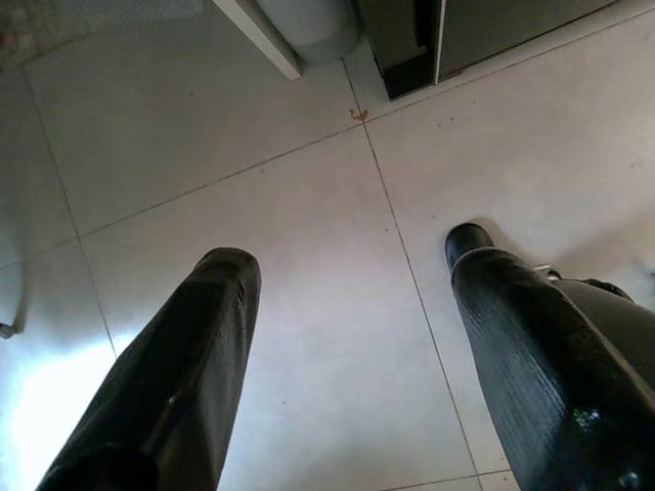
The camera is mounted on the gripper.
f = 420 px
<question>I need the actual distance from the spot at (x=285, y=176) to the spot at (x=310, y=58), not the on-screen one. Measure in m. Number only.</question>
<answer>0.182</answer>
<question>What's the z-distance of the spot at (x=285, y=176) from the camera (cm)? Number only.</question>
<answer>67.2</answer>
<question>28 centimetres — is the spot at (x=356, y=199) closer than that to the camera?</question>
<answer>No.</answer>
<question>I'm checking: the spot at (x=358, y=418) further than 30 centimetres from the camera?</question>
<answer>Yes.</answer>
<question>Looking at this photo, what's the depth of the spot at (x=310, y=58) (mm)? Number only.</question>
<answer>622</answer>
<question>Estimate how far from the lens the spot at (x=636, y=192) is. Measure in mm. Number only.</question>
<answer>561</answer>
